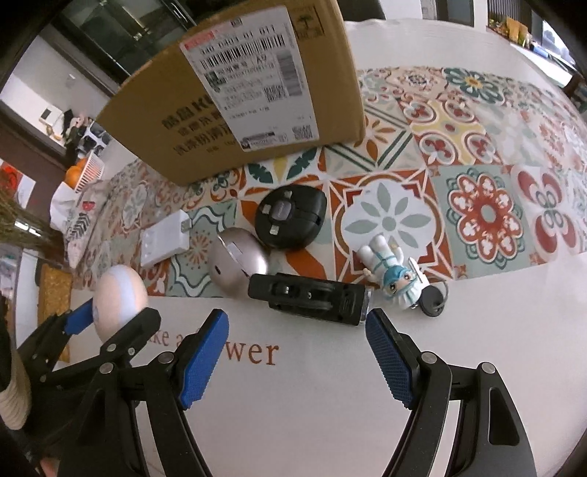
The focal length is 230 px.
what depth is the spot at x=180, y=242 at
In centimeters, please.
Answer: roughly 21 centimeters
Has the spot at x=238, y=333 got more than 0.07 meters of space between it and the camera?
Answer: yes
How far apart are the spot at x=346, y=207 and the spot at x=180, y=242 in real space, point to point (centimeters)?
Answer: roughly 17 centimeters
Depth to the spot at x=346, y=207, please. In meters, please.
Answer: roughly 0.18 meters
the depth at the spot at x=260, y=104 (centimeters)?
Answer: roughly 15 centimeters
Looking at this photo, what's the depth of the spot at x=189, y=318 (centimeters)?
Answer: roughly 20 centimeters
